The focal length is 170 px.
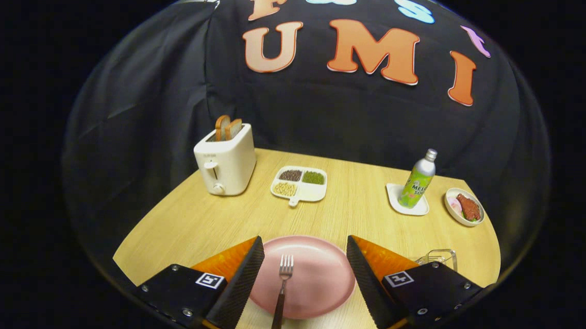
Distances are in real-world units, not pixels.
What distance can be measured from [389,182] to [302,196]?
1.035ft

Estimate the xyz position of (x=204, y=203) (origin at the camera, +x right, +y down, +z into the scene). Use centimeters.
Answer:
(-25.6, 12.3, 42.9)

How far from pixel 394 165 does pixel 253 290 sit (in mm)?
757

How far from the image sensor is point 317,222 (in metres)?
0.375

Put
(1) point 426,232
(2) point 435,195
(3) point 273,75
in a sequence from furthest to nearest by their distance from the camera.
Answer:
(3) point 273,75 > (2) point 435,195 > (1) point 426,232

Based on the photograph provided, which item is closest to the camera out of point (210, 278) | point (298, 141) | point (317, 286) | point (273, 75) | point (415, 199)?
point (210, 278)

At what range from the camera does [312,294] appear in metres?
0.204

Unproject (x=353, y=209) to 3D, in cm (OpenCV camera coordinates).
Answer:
(15.7, 13.6, 40.8)

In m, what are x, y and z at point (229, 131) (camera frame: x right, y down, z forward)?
(-0.169, -0.102, 0.416)

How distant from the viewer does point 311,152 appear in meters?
0.817

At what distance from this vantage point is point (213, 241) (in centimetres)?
31.4

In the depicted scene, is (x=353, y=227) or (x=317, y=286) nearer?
(x=317, y=286)

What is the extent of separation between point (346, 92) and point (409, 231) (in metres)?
0.589

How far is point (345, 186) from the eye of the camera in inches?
19.76

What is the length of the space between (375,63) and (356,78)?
0.109 meters

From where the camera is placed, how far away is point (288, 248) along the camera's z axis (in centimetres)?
29.8

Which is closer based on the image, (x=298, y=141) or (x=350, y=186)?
(x=350, y=186)

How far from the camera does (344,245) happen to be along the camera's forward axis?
309 mm

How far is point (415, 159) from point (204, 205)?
0.840 metres

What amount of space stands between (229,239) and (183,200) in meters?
0.235

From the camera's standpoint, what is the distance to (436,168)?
1.923 ft

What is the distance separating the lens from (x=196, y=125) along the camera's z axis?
81.4cm

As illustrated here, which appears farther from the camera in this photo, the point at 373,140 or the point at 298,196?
the point at 373,140
